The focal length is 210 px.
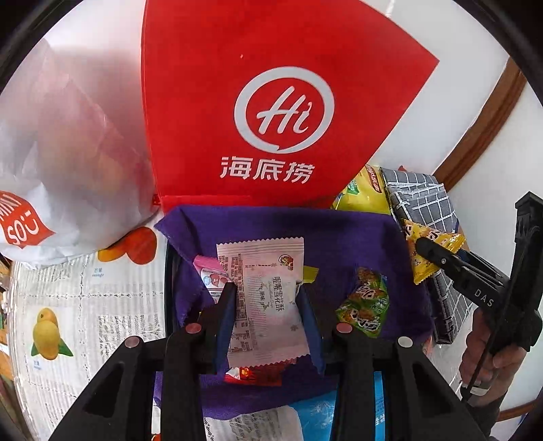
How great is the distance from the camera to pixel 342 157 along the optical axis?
0.198m

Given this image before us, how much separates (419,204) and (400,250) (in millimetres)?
154

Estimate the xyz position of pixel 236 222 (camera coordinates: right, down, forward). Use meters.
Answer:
(-0.036, -0.015, 0.241)

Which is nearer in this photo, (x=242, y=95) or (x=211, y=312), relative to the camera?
(x=211, y=312)

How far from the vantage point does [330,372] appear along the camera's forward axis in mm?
63

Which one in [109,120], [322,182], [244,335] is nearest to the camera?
[244,335]

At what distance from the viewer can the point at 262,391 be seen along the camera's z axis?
0.152m

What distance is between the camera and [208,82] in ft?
0.363

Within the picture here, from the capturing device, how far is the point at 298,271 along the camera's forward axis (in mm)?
125

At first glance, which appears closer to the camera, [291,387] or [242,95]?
[242,95]

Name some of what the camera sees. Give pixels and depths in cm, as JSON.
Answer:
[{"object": "pale pink snack packet", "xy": [263, 299], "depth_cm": 11.4}]

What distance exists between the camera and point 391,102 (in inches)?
5.38

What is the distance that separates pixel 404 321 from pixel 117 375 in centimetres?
32.7

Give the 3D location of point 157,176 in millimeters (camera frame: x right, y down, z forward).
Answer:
(-106, -57, 175)

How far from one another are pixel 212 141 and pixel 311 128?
86mm

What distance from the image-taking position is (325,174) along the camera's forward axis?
218 millimetres

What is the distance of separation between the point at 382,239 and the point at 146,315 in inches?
13.32

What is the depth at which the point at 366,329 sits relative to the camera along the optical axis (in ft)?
0.641
